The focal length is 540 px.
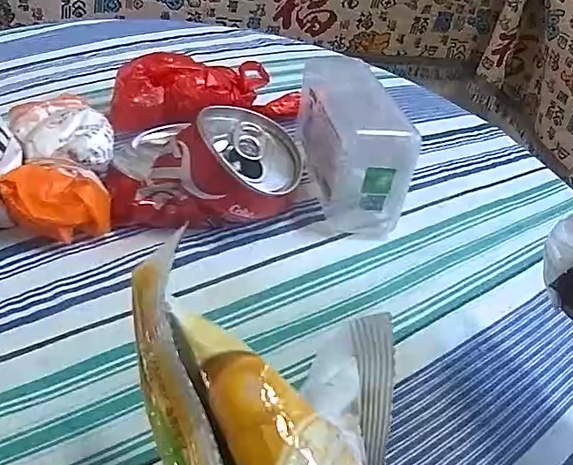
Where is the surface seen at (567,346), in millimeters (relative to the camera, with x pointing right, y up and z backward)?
(134, -49, -230)

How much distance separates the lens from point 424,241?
265 millimetres

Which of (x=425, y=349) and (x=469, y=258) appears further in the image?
(x=469, y=258)

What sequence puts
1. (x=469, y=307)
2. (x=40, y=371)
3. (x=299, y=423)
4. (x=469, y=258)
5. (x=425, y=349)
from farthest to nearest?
(x=469, y=258), (x=469, y=307), (x=425, y=349), (x=40, y=371), (x=299, y=423)

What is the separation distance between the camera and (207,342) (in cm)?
9.9

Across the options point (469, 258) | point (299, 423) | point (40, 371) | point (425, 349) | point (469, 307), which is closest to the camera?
point (299, 423)

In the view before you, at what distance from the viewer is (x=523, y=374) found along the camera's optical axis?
0.692 ft

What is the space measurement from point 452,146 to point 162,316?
0.297 m

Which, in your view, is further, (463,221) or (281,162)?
(463,221)

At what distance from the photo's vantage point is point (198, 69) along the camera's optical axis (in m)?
0.300

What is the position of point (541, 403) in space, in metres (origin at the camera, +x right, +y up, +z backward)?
(0.107, -0.067, -0.200)

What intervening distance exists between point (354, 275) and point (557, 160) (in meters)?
0.845

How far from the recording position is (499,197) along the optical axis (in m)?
0.316

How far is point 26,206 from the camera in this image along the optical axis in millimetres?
200

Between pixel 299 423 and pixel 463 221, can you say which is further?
pixel 463 221

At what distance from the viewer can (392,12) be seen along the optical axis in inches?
36.61

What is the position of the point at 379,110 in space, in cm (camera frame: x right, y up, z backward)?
(4.1, 5.5, -23.8)

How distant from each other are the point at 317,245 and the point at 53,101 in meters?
0.145

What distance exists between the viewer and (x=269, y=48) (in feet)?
1.405

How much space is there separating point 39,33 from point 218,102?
22.3cm

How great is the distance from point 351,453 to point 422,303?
14.6 cm

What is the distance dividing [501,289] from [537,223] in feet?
0.261

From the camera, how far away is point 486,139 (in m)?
0.376
